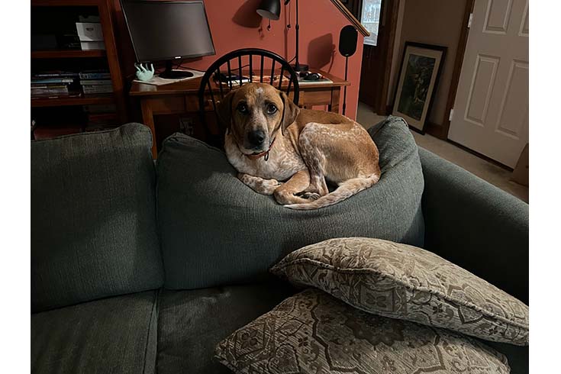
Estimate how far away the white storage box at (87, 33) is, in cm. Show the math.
Opposite edges: (76, 32), (102, 32)
True size ~ 18.1 cm
Apparent size = 102 - 76 = 26 px
Focal length ~ 360 px
Depth = focal length * true size / apparent size = 360 * 18.1 / 26 = 250.6 cm
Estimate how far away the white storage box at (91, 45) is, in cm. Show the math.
Opposite edges: (80, 45), (104, 45)
True size ~ 17.5 cm
Apparent size = 104 - 80 = 24 px
Depth = focal length * true size / apparent size = 360 * 17.5 / 24 = 262.5 cm
